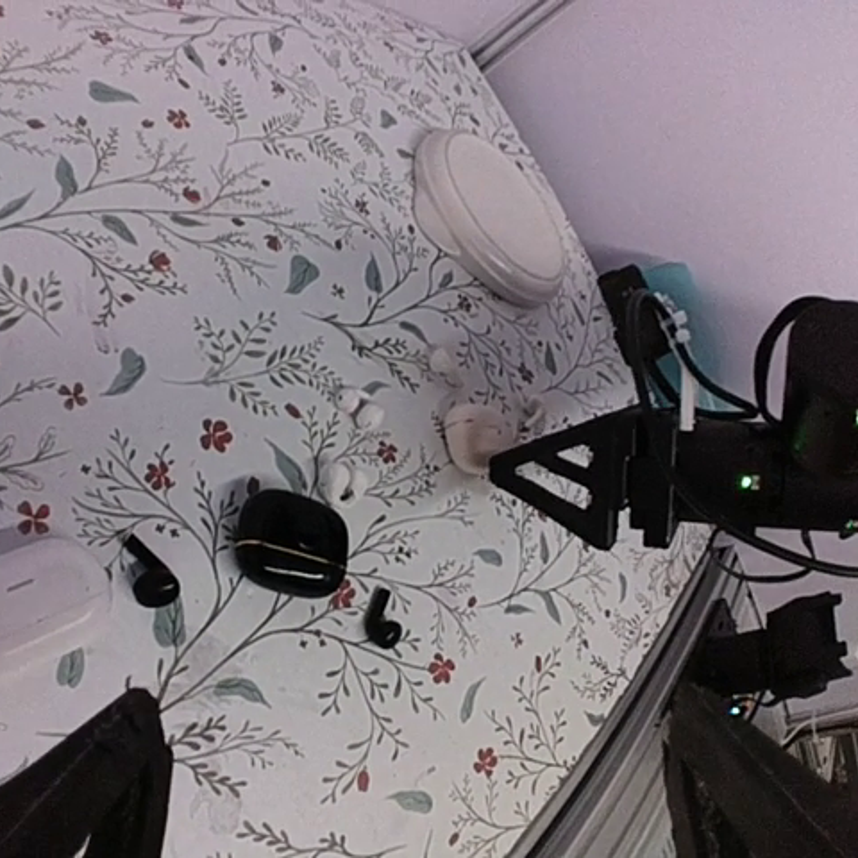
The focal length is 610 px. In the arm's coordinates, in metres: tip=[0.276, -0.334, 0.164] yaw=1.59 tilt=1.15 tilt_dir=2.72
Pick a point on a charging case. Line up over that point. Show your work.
Charging case: pixel (29, 606)
Going straight down, the gripper lands at: (127, 715)
Offset right in the picture ≈ -0.046 m
Offset up in the picture ≈ 0.029 m
Picture right, in the arm's axes = (cos(yaw), sin(yaw)) = (cos(1.59), sin(1.59)) = (-0.019, 1.000)
Picture up, in the arm's axes = (-sin(yaw), cos(yaw)) = (-1.000, -0.019)
Move = offset right × picture right + offset up × picture up = -0.046 × (-0.019, 1.000) + 0.029 × (-1.000, -0.019) = (-0.028, -0.047) m
Target = tip + move = (0.276, -0.334) + (-0.028, -0.047) = (0.248, -0.381) m
Length of the move = √((-0.028)² + (-0.047)²) = 0.055 m
Lined up already (within 0.02 m)? 0.055 ≥ 0.02, so no
